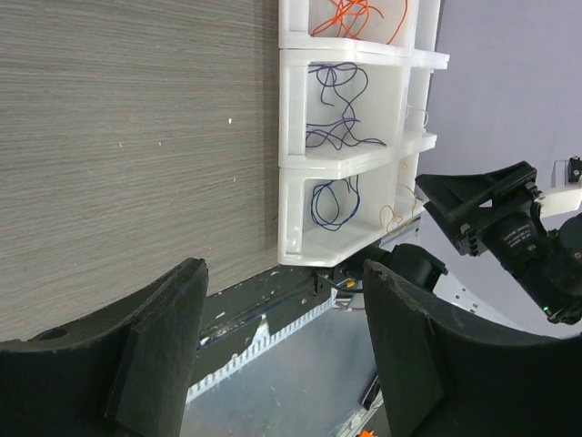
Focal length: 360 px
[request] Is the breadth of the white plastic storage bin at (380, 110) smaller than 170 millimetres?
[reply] yes
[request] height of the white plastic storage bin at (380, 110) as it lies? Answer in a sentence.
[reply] The white plastic storage bin at (380, 110) rises 79 millimetres from the tabletop.
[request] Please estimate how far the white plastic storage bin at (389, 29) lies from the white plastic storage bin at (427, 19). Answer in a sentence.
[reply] Measured in 3D, the distance from the white plastic storage bin at (389, 29) to the white plastic storage bin at (427, 19) is 175 millimetres.
